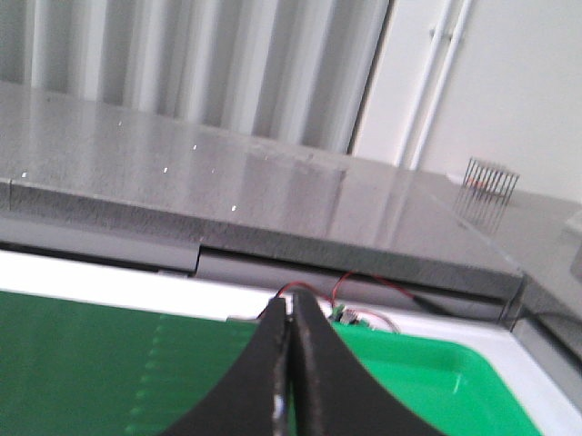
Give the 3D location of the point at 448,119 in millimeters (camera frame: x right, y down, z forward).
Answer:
(416, -228, 1167)

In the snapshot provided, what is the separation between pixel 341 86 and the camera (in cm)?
113.9

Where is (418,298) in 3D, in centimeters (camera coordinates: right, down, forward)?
(18.7, 13.0, 64.4)

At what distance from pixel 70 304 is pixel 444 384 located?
1.299ft

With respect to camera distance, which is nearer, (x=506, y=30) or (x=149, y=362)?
(x=149, y=362)

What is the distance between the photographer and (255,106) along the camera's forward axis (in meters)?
1.10

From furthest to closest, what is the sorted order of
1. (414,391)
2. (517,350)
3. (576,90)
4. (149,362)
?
(576,90) → (517,350) → (414,391) → (149,362)

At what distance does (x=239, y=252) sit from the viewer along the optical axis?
0.60 metres

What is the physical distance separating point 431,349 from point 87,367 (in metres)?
0.37

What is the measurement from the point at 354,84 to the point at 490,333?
2.308 ft

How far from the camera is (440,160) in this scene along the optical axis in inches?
47.35

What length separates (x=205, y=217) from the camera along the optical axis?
1.848ft

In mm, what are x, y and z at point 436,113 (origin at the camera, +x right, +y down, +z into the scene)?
(383, -243, 1160)

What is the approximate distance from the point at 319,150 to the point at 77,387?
3.004 ft

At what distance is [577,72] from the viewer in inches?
45.11

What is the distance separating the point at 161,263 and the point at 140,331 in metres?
0.23

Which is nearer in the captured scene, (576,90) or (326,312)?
(326,312)

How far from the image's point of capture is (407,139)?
46.10 inches

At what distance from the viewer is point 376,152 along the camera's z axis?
1.19 metres

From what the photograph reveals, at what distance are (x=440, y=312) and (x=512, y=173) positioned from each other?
0.54m

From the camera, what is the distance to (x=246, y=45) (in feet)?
3.53

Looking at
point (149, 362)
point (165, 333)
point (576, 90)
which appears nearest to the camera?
point (149, 362)
